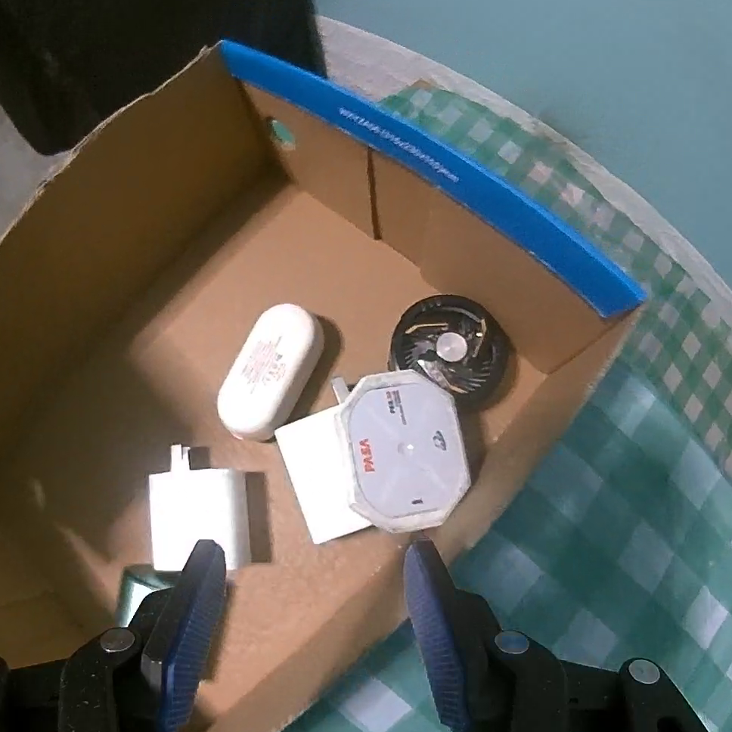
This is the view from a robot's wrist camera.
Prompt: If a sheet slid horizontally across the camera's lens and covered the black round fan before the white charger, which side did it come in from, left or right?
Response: right

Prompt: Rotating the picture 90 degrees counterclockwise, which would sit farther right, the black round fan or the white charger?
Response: the white charger

